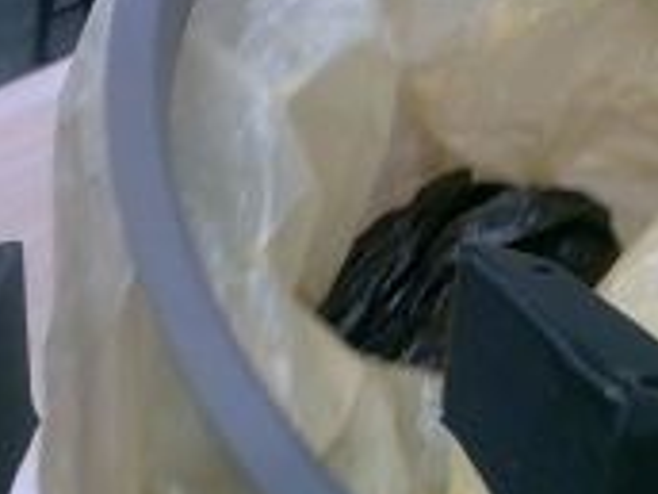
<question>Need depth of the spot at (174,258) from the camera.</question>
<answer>103 mm.</answer>
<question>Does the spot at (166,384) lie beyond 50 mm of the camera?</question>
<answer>Yes.</answer>
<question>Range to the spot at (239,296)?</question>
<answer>116 mm.</answer>
